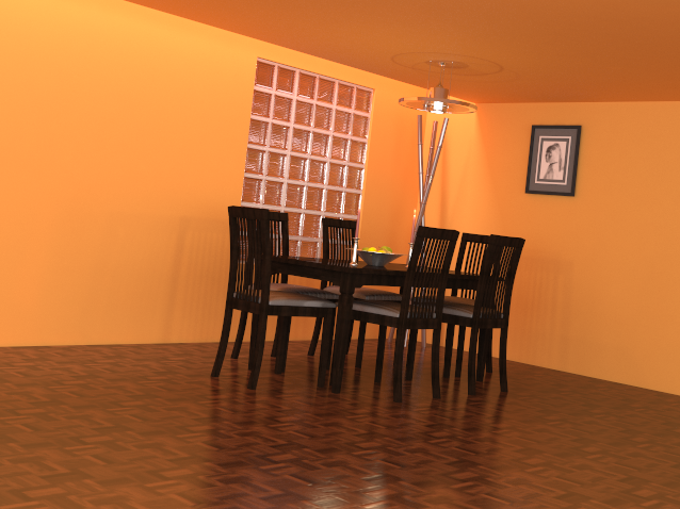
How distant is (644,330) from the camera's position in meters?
5.64

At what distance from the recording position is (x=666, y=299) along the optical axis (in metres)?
5.55

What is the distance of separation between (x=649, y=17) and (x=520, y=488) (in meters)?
1.92

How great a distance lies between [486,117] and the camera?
648 cm

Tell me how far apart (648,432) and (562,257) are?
199cm

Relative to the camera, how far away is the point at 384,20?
4259 mm

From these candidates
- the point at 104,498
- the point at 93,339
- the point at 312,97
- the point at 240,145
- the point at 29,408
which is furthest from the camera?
the point at 312,97

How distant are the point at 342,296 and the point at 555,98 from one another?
242 cm

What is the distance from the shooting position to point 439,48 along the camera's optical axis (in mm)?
4754

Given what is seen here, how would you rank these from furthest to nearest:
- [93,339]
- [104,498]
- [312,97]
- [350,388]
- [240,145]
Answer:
[312,97] > [240,145] > [93,339] > [350,388] > [104,498]

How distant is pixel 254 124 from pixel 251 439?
9.13 feet

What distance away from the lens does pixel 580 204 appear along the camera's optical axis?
5961 mm

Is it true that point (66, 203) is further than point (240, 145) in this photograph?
No

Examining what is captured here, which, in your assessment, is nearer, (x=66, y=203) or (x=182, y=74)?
(x=66, y=203)

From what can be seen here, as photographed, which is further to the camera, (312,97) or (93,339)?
(312,97)

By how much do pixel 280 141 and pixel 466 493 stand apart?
337 cm

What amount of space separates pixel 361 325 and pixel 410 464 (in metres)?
2.05

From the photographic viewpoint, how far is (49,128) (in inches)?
185

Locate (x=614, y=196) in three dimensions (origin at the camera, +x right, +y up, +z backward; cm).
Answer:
(169, 36, -581)

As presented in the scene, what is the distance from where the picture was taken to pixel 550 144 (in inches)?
240

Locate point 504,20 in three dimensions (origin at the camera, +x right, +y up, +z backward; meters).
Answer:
(0.71, 1.01, -4.00)

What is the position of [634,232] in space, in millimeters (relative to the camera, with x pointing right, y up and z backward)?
(1785, 133, -5706)

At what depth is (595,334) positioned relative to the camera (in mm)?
5857
